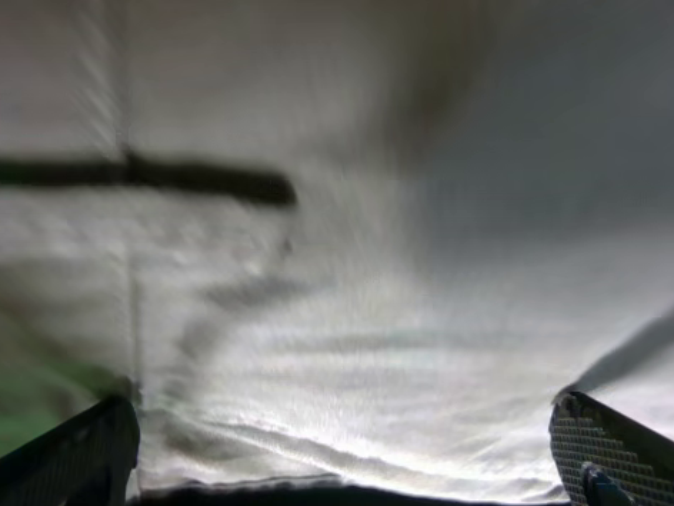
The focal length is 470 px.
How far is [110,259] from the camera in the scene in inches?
2.66

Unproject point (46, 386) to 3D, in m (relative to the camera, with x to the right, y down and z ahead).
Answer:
(-0.058, 0.026, 0.092)

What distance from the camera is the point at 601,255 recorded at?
0.070 m

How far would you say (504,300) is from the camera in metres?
0.078

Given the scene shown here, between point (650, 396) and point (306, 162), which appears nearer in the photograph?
point (306, 162)

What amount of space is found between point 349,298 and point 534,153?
0.036m

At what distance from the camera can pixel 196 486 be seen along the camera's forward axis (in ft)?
0.408

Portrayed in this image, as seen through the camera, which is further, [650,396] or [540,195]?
[650,396]

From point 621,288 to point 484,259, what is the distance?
2.7cm

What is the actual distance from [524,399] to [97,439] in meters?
0.089

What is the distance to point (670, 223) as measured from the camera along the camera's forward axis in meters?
0.065

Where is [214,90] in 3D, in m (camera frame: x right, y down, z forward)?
(-0.013, -0.017, 0.048)

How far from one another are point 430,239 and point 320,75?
2.9cm

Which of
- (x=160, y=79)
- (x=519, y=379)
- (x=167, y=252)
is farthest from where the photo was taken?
(x=519, y=379)

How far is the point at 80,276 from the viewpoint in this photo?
70 mm

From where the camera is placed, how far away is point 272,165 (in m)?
0.056

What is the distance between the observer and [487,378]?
0.098 metres

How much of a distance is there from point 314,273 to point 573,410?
0.183ft

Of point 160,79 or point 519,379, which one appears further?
point 519,379

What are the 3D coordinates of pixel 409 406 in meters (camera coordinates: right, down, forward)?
(0.017, 0.035, 0.106)

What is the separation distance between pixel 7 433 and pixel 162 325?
54mm

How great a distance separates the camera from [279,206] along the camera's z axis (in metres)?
0.061

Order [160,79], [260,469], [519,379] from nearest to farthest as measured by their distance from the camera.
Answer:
[160,79], [519,379], [260,469]
